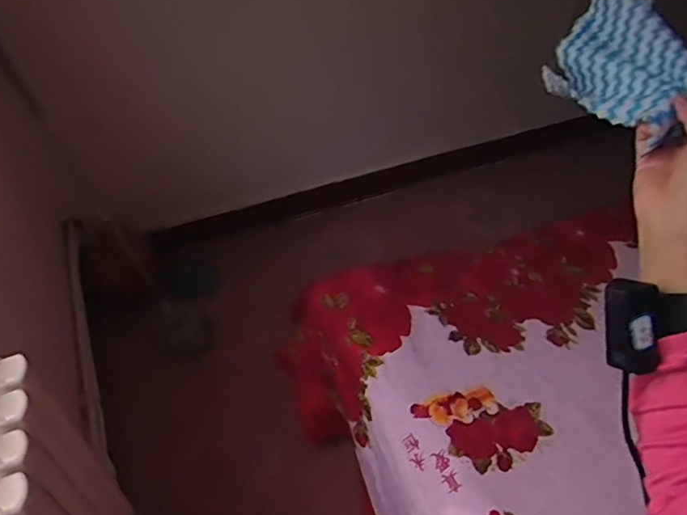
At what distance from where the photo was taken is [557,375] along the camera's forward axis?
1302mm

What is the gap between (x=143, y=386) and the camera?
1972 millimetres

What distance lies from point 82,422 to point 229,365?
0.64m

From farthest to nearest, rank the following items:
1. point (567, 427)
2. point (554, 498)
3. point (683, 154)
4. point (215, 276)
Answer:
1. point (215, 276)
2. point (567, 427)
3. point (554, 498)
4. point (683, 154)

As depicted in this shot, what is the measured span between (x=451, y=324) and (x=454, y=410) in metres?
0.23

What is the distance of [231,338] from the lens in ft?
6.97

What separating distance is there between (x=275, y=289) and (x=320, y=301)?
1025 millimetres

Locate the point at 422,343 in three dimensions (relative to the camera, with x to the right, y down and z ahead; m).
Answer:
(0.182, 0.197, 1.330)

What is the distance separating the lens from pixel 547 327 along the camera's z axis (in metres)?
1.37

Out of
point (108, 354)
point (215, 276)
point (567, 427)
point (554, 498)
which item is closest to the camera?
point (554, 498)

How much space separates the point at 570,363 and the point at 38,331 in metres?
1.39

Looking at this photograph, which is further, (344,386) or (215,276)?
(215,276)

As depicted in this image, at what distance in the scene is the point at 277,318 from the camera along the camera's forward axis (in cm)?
240.8

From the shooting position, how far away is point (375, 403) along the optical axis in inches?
48.59

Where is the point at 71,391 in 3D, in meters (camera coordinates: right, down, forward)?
(-0.739, 0.365, 1.537)

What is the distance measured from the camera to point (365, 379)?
4.131 feet

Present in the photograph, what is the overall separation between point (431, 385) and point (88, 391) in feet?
3.16

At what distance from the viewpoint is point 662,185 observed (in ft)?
1.51

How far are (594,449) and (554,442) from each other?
81mm

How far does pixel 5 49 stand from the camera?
4.624 ft

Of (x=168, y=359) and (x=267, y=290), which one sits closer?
(x=168, y=359)

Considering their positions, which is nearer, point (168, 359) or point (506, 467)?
point (506, 467)

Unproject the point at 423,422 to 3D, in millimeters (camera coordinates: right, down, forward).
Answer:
(163, 337, 1184)
